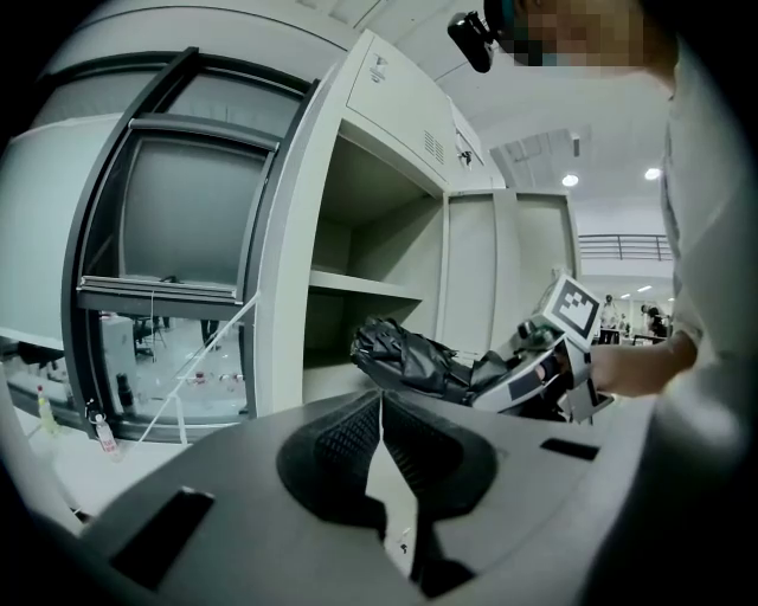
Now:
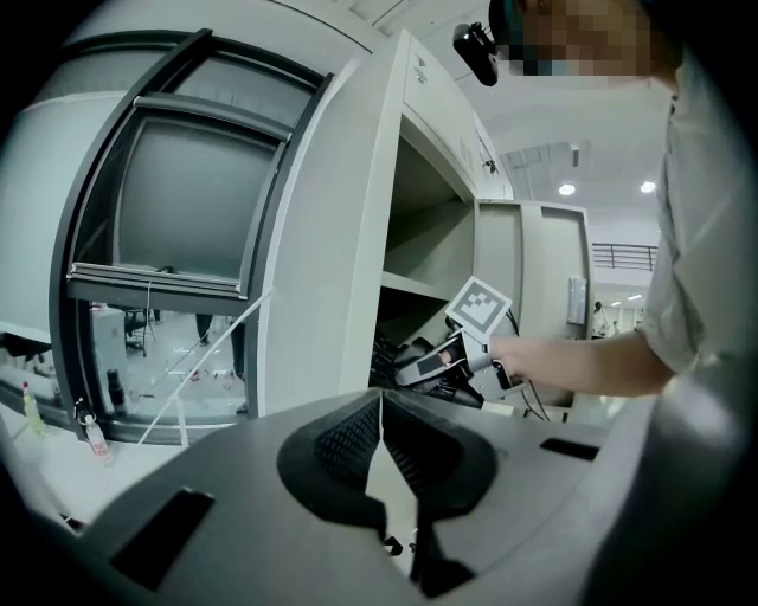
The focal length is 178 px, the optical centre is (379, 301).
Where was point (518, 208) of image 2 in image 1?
[490, 198]
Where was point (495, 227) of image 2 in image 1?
[467, 220]
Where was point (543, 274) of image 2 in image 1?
[519, 265]
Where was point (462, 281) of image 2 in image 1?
[435, 278]
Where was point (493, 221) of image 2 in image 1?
[464, 214]
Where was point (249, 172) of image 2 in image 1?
[241, 183]
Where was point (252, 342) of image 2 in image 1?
[249, 346]
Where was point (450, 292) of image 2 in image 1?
[424, 291]
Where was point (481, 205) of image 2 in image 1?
[451, 198]
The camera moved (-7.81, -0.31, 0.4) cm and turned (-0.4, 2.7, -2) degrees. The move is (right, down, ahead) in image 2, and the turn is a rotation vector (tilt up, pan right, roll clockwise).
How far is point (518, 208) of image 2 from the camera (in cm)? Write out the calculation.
Same point in image 1: (490, 198)
Lens distortion: too large to triangulate
Depth by eye ≈ 29.0 cm
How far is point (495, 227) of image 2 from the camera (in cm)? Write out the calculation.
Same point in image 1: (467, 220)
Lens distortion: too large to triangulate
Depth by eye ≈ 31.7 cm
